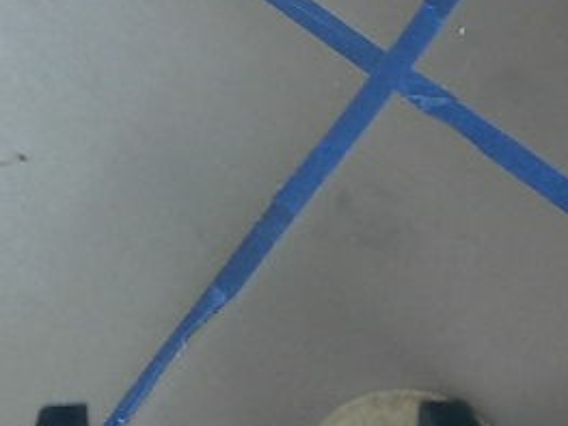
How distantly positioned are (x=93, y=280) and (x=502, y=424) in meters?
0.156

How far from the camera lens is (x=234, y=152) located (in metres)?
0.374

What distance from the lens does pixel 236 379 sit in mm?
381

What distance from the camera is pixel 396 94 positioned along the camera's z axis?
0.366 m

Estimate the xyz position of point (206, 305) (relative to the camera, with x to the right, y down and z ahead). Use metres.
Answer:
(-0.029, 0.034, 0.380)

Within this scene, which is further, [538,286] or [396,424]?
[538,286]

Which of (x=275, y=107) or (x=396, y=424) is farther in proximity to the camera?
(x=275, y=107)

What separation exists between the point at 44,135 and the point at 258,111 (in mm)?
84

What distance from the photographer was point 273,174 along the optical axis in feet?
1.225

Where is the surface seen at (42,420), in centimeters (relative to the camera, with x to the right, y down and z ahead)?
(-3.6, 3.1, 15.1)

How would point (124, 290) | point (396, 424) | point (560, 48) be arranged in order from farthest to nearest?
point (124, 290) → point (560, 48) → point (396, 424)

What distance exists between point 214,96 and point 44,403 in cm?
13.6

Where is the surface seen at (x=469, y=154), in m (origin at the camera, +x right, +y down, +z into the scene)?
(0.065, -0.021, 0.364)

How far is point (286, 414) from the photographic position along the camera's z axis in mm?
380

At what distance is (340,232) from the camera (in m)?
0.372

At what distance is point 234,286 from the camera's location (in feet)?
1.242

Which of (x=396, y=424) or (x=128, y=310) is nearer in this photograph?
(x=396, y=424)

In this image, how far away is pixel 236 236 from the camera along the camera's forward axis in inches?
14.84

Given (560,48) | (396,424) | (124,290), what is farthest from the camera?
(124,290)

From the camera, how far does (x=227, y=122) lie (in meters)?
0.374

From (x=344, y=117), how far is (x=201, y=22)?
6.4 centimetres

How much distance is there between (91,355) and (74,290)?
25mm

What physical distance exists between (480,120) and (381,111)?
35 mm
